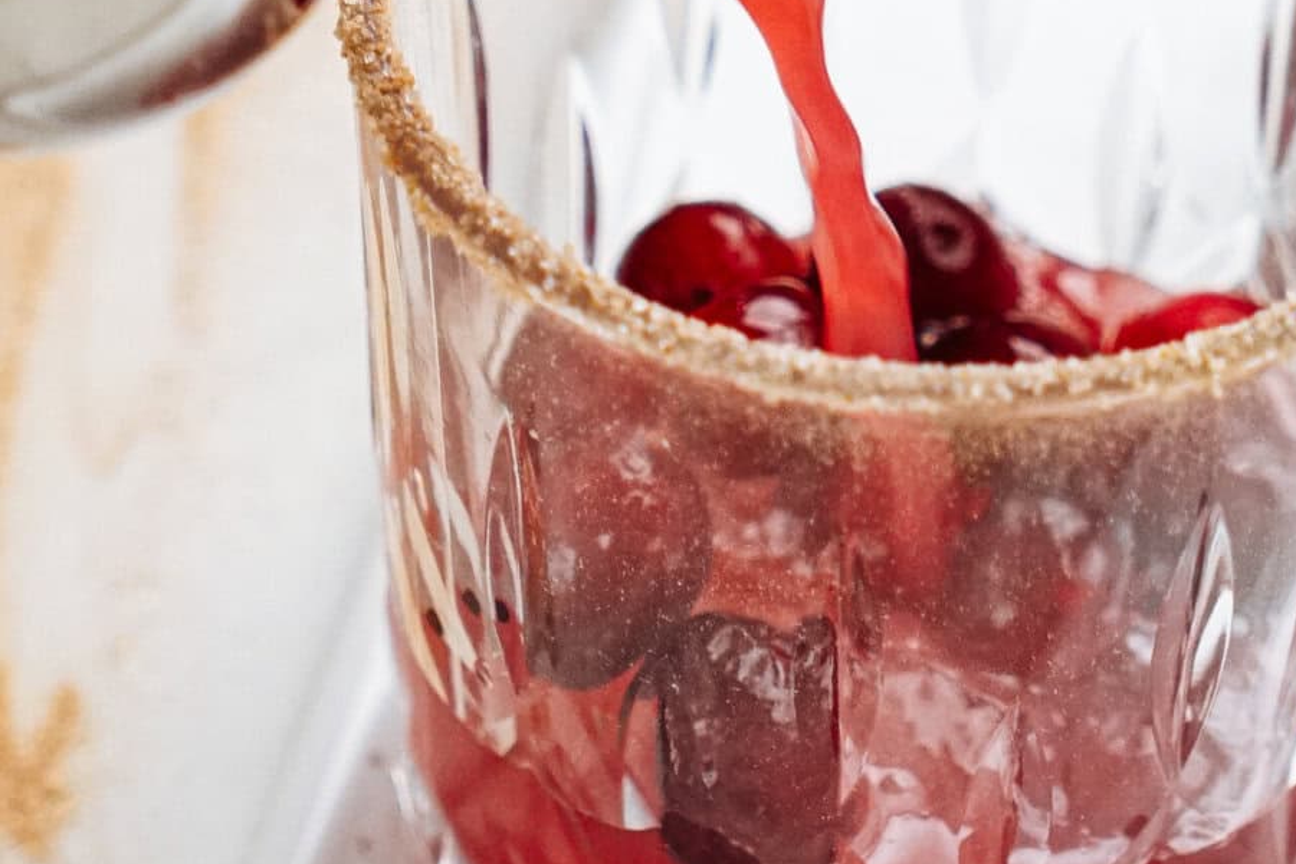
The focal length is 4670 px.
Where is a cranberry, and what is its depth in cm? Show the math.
Position in the image: (606, 547)
Edges: (601, 683), (609, 434)
Apparent size = √((609 − 601)² + (683 − 434)²) = 249 px
Real size ≈ 1.8 cm
Distance = focal length × real size ÷ apparent size = 4670 × 1.8 ÷ 249 = 33.8 cm
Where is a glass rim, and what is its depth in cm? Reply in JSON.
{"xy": [1010, 383], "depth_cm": 32.0}
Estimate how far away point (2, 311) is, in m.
0.447
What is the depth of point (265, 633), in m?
0.418
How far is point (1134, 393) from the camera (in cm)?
32.3
